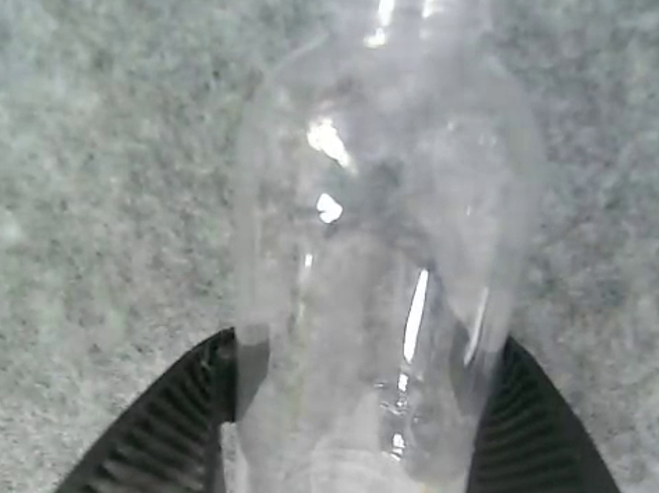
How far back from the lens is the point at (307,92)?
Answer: About 10.0 centimetres.
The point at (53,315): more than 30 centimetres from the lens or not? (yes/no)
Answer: No.
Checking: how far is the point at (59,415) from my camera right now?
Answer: About 15.8 centimetres.
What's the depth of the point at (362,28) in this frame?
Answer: About 9.4 centimetres.
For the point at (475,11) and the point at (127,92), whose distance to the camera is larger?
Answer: The point at (127,92).
